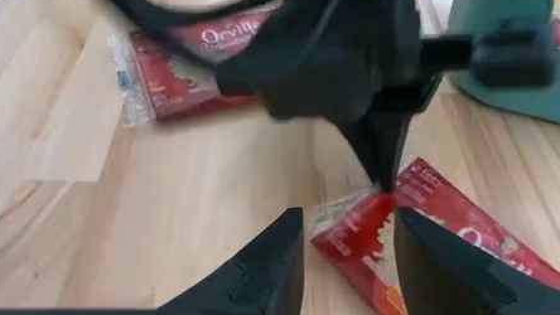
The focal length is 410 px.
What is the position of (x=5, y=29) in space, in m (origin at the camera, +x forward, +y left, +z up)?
(0.353, 0.224, 0.105)

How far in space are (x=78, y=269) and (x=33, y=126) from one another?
116 millimetres

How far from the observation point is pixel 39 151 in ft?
0.901

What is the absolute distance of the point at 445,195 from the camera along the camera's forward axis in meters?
0.259

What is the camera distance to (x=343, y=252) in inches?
9.21

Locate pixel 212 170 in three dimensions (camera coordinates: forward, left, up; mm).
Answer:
(274, 43, -9)

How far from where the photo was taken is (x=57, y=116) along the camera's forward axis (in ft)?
0.968

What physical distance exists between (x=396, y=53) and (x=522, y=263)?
0.502 feet

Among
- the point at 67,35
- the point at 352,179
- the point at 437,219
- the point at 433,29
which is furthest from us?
the point at 433,29

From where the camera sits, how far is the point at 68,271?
0.740 feet

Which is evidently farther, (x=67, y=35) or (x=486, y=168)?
(x=67, y=35)

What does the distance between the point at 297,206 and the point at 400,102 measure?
0.094 metres

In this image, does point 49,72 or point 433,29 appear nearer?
point 49,72

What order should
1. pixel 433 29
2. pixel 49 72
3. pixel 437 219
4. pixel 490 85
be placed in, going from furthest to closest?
pixel 433 29 > pixel 49 72 > pixel 437 219 > pixel 490 85

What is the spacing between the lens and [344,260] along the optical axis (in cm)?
23.1

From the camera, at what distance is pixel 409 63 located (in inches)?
7.25

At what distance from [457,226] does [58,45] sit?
332 millimetres

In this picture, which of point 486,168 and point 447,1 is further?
point 447,1

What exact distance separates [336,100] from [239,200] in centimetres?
12.0

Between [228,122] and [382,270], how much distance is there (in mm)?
151

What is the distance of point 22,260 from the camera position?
228 millimetres

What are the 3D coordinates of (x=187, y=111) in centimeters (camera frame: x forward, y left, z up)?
(29.7, 6.5, 3.3)

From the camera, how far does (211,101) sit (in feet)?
0.995
